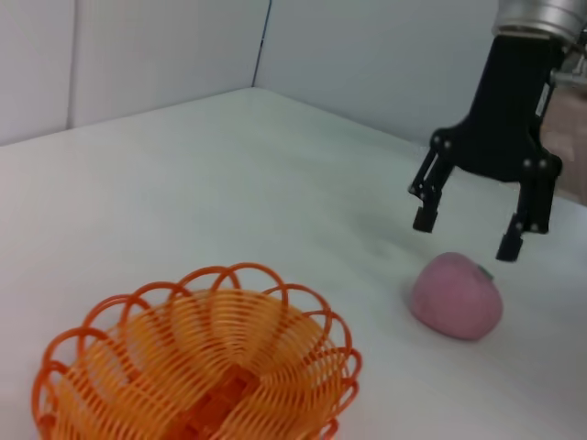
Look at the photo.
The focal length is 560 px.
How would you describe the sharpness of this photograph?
The image is somewhat soft and slightly blurred, with little fine detail.
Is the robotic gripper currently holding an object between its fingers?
No, it is not.
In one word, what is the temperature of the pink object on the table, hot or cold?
Indeterminable
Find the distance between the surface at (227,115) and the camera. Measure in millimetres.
Close to 710 millimeters.
